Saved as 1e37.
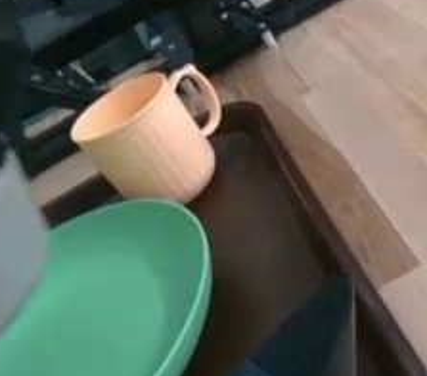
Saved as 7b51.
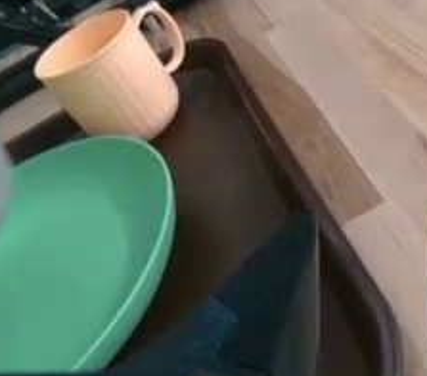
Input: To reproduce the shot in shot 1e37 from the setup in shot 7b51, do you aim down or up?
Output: up
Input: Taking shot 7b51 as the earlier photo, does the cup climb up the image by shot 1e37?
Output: no
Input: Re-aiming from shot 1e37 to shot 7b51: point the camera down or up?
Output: down
